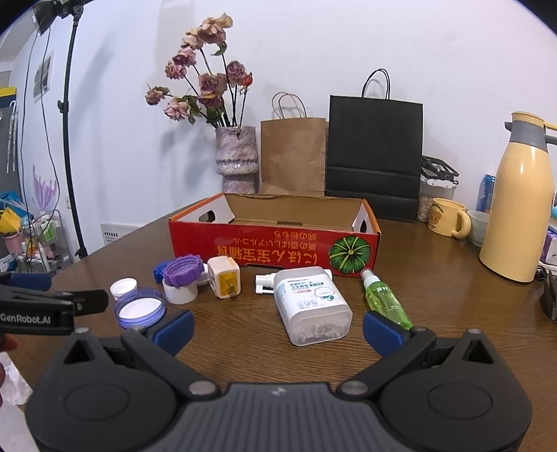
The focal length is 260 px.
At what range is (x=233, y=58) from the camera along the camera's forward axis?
0.71 meters

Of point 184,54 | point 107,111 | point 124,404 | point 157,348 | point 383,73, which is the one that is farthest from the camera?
point 107,111

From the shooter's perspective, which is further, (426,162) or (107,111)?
(107,111)

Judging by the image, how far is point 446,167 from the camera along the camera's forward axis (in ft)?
2.05

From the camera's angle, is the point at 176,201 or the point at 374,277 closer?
the point at 374,277

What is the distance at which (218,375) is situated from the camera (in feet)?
0.71

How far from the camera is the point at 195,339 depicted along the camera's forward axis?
0.26 meters

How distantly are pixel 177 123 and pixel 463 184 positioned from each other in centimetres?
105.5

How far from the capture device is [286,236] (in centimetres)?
37.2

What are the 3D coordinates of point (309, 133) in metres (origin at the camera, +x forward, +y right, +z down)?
(0.703, 0.087, -0.348)

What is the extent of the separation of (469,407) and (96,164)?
153.9cm

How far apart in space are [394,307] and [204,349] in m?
0.21

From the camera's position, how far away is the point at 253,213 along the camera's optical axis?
2.037 feet

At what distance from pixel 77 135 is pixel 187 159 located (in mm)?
890

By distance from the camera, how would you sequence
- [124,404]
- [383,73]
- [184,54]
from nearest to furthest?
1. [124,404]
2. [184,54]
3. [383,73]

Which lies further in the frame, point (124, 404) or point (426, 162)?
point (426, 162)

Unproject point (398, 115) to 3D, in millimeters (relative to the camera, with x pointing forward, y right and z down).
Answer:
(563, 312, -358)

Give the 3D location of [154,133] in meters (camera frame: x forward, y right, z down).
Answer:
(0.913, -0.526, -0.495)

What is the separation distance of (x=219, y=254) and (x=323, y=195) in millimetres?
437

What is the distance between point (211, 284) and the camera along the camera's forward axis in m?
0.34

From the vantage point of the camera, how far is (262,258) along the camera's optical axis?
0.40 m

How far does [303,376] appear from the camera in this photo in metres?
0.22

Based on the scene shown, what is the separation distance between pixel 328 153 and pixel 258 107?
0.31m
